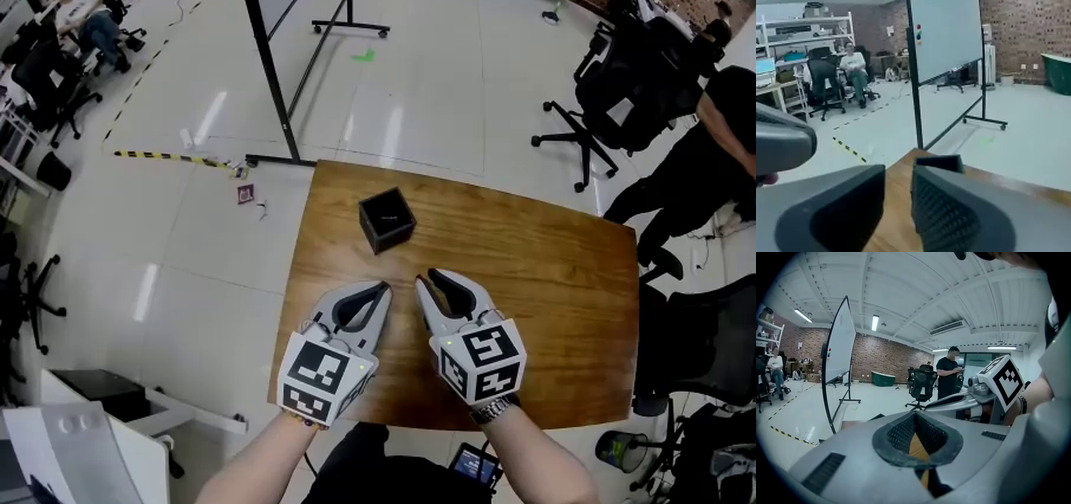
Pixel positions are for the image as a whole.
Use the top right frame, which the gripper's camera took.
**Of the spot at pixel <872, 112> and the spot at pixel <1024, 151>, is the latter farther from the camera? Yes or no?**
No

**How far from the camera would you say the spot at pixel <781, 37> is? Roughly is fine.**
3.4 m

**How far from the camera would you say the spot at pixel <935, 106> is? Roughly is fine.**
2.9 m

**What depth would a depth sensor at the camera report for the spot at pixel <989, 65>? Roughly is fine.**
3.4 m

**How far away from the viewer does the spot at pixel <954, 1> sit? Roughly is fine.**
1.1 m

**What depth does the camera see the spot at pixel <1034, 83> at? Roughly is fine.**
3.3 m

